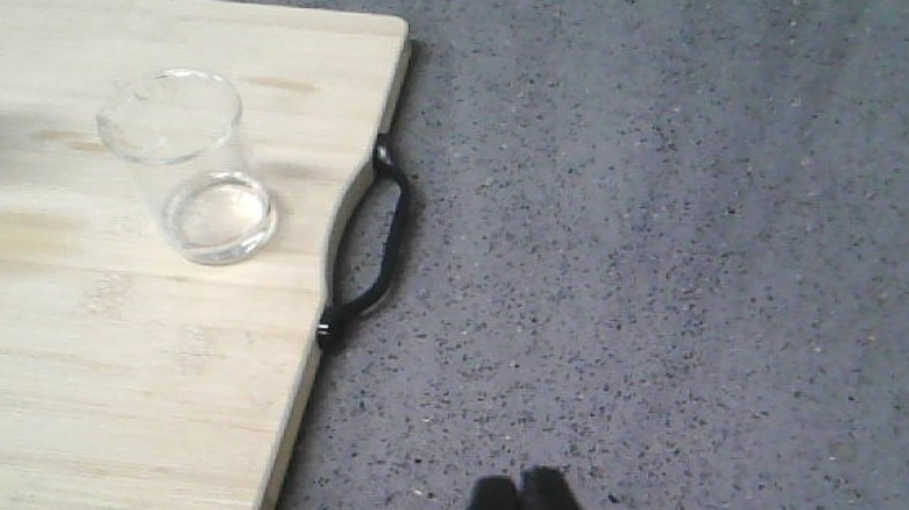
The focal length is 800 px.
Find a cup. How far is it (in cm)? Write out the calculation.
Location: (200, 195)
Endpoints: (145, 198), (240, 136)
Size in the image = √((240 − 145)² + (198 − 136)²) = 113 px
Actual size ≈ 4.0 cm
Distance from the camera = focal length × actual size / size in the image = 800 × 4.0 / 113 = 28.3 cm
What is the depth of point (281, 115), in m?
0.373
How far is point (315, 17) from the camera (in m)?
0.413
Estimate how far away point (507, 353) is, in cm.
32.1
